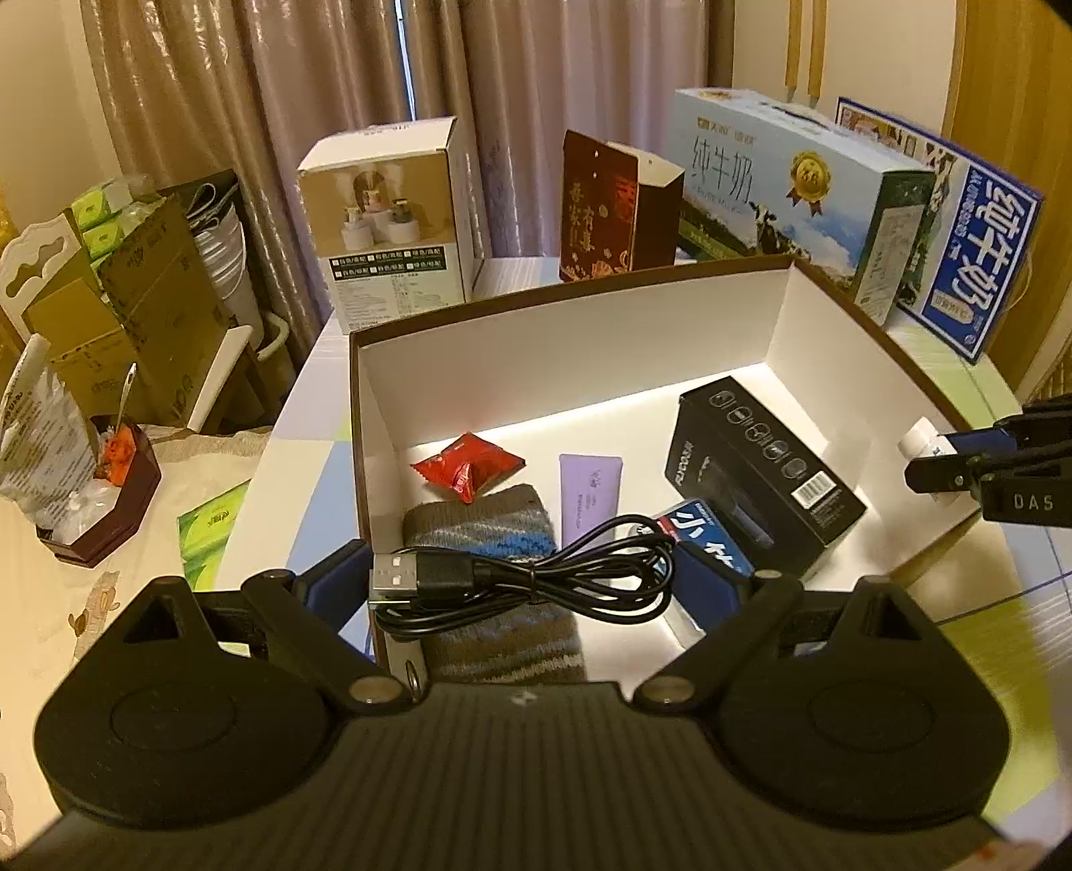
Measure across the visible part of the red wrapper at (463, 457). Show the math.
True size ≈ 3.7 cm
Edges: (453, 442), (483, 486)
Size in the image = √((483 - 453)² + (486 - 442)²) = 53 px
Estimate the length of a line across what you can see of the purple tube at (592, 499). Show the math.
True size ≈ 3.8 cm
Edges: (561, 500), (617, 499)
Size in the image = √((617 - 561)² + (500 - 499)²) = 56 px
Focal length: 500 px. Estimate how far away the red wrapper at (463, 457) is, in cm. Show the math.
Depth = focal length · true size / size in the image = 500 · 3.7 / 53 = 34.9 cm
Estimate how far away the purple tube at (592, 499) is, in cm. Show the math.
Depth = focal length · true size / size in the image = 500 · 3.8 / 56 = 33.9 cm
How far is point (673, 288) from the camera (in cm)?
33.8
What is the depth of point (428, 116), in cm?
108.7
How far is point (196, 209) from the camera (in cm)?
100.6
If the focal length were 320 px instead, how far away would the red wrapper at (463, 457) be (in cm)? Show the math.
Depth = focal length · true size / size in the image = 320 · 3.7 / 53 = 22.3 cm
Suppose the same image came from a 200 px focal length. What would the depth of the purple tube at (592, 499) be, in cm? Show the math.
Depth = focal length · true size / size in the image = 200 · 3.8 / 56 = 13.6 cm
